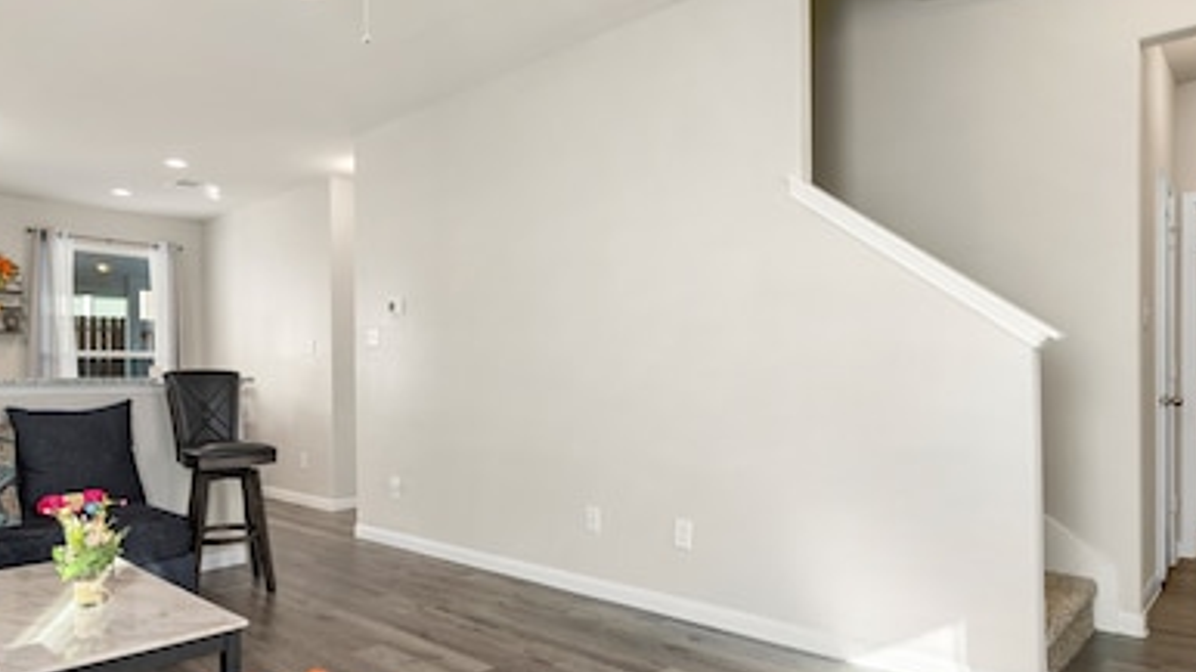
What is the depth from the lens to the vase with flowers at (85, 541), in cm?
231.4
